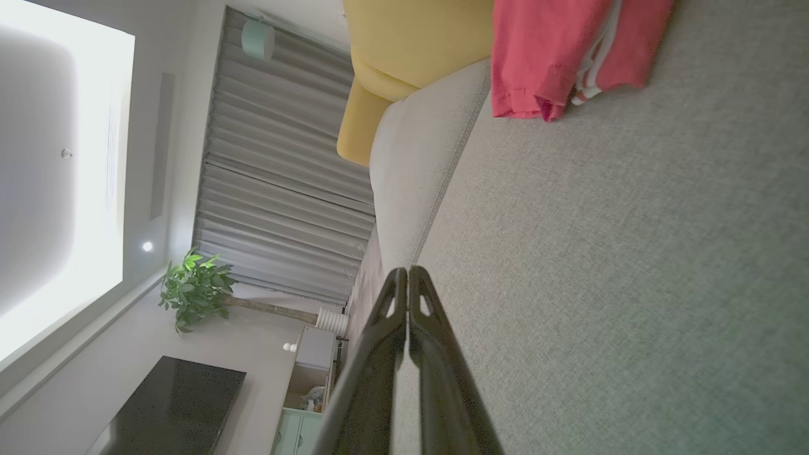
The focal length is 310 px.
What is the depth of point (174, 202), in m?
3.54
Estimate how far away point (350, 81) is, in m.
3.32
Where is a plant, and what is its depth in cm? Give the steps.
Location: (194, 288)
Endpoints: (160, 302), (228, 276)
Span in pixels = sqrt((228 - 160)^2 + (302 - 276)^2) = 73 px
True span ≈ 69.5 cm
Depth = focal length * true span / span in pixels = 310 * 69.5 / 73 = 295.1 cm
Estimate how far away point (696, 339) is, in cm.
11.1
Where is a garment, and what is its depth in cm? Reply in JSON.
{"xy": [577, 45], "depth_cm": 16.0}
